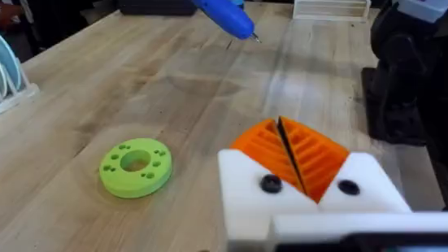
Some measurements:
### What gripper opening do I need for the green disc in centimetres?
8.5 centimetres

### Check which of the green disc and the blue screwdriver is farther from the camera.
the blue screwdriver

